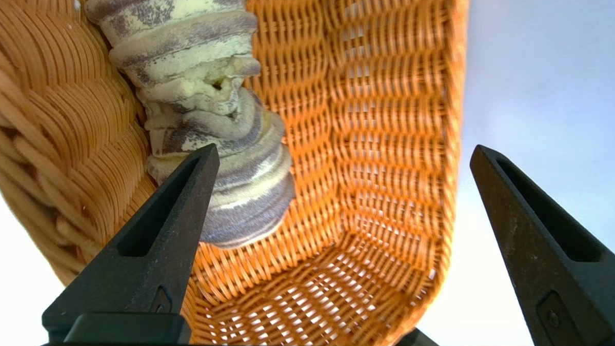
Tell me the distance from the camera to the point at (60, 11).
[A] 82.3cm
[B] 21.1cm
[C] 10.7cm
[D] 41.7cm
Answer: C
Find the distance between the point at (108, 127) and the camera.
[A] 7.5cm
[B] 11.8cm
Answer: B
Which object has the greater depth, the point at (552, 11) or the point at (98, 125)?
[A] the point at (98, 125)
[B] the point at (552, 11)
Answer: B
How far are the point at (37, 121) and the point at (98, 125) from each other?
[A] 5.7cm
[B] 2.6cm
[C] 1.2cm
Answer: B
What's the distance to the striped loaf near (210, 112) from the camera position?
[A] 1.7cm
[B] 7.0cm
[C] 14.0cm
[D] 3.5cm
Answer: C
For my depth test, please say which of the point at (37, 121) and the point at (179, 50) is the farther object.
[A] the point at (37, 121)
[B] the point at (179, 50)
Answer: B
